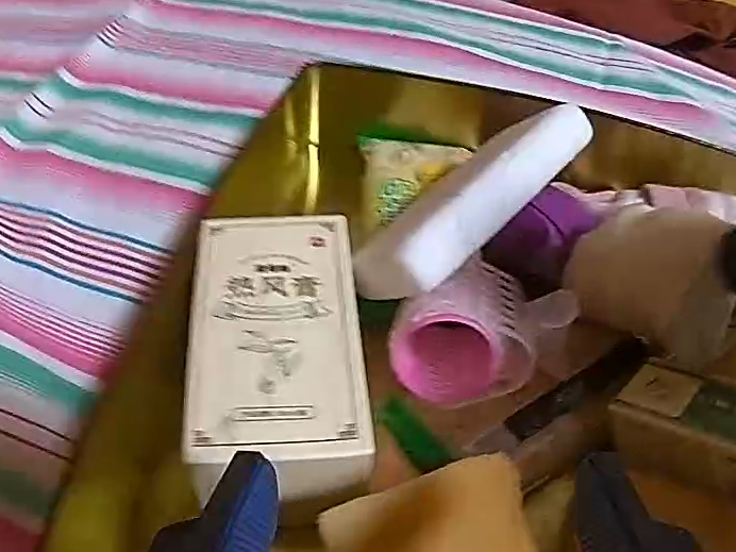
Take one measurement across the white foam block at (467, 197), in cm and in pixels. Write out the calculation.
Real size ≈ 2.7 cm
Edge pixels: (449, 173), (496, 233)
Apparent size = sqrt((496 - 449)^2 + (233 - 173)^2) = 76 px
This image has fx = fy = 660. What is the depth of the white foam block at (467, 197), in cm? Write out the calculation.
Distance = focal length * real size / apparent size = 660 * 2.7 / 76 = 23.4 cm
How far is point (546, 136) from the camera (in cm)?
22.8
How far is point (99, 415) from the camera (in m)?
0.168
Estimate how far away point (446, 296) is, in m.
0.205
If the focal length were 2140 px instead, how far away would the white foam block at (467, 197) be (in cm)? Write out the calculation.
Distance = focal length * real size / apparent size = 2140 * 2.7 / 76 = 76.0 cm
